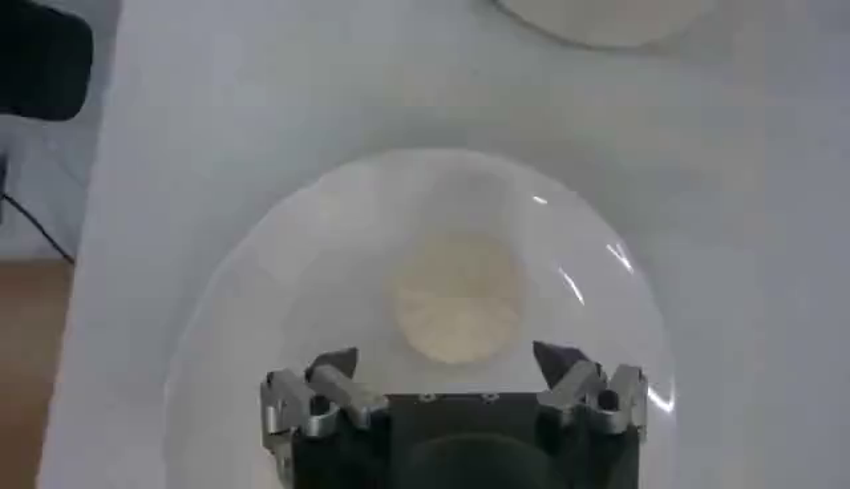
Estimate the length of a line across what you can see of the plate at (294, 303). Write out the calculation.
Real span ~ 28.8 cm
Edges: (191, 318), (660, 318)
Span in pixels = 660 - 191 = 469 px
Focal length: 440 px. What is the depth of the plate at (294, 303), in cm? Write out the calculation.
Distance = focal length * real span / span in pixels = 440 * 28.8 / 469 = 27.0 cm
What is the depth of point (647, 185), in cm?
32.3
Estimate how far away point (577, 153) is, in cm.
31.1
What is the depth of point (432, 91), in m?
0.288
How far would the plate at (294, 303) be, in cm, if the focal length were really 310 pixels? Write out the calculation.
Distance = focal length * real span / span in pixels = 310 * 28.8 / 469 = 19.0 cm
